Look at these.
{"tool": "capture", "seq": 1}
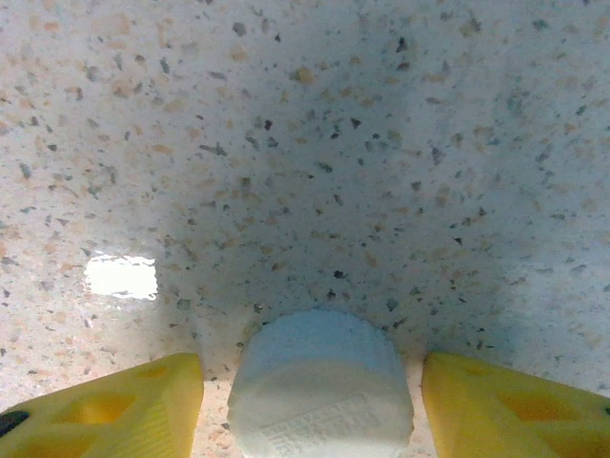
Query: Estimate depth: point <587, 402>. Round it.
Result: 7 cm
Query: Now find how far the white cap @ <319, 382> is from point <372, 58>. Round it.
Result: 6 cm
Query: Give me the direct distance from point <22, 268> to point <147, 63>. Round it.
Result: 6 cm
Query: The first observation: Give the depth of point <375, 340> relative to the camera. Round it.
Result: 8 cm
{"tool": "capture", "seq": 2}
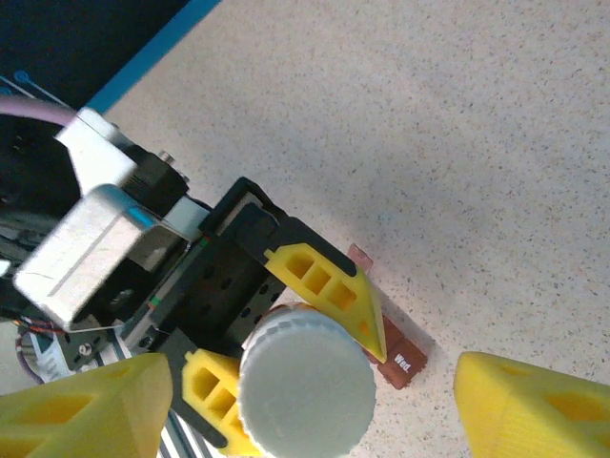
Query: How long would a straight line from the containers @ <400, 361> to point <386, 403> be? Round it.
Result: 5 cm
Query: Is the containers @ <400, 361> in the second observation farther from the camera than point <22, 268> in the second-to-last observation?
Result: yes
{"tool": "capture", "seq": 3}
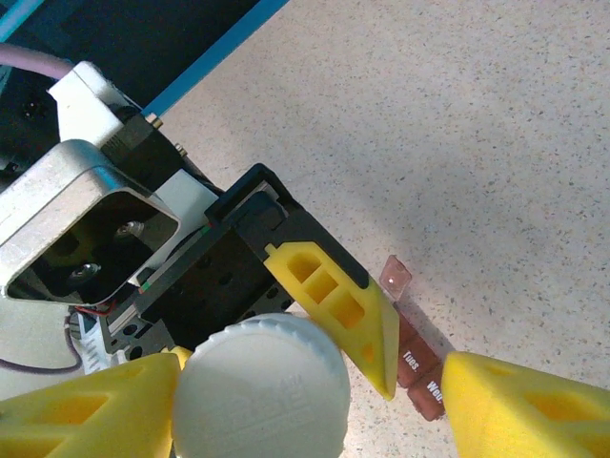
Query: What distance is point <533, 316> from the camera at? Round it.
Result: 30 cm
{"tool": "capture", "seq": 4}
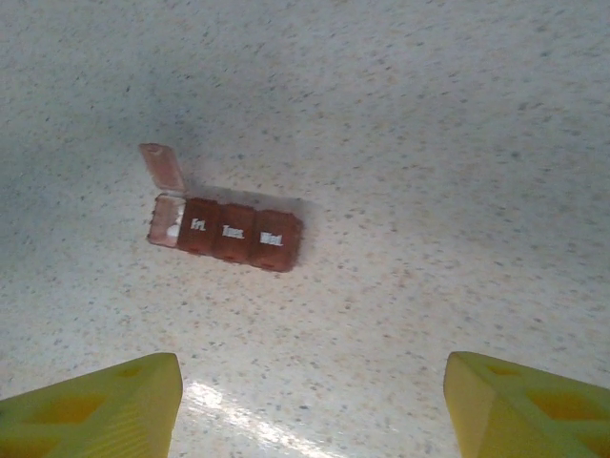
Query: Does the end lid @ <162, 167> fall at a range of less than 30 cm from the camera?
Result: yes
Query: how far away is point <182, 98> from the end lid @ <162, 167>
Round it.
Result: 9 cm
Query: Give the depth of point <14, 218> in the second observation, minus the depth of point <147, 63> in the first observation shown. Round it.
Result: 10 cm
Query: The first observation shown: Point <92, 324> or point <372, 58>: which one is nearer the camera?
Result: point <372, 58>
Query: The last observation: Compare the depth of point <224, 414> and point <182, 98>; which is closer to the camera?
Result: point <224, 414>
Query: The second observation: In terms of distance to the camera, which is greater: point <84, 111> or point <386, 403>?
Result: point <386, 403>
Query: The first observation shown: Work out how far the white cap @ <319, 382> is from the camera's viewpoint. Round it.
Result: 7 cm
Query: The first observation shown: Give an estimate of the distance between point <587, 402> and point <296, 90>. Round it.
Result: 8 cm
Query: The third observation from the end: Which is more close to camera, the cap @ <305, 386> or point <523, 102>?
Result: the cap @ <305, 386>
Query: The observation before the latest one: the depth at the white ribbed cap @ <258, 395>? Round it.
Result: 8 cm
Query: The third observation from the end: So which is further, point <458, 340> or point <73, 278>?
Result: point <458, 340>
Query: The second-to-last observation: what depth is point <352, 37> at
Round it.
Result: 50 cm
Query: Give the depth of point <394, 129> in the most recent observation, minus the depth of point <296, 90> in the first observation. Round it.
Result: 18 cm
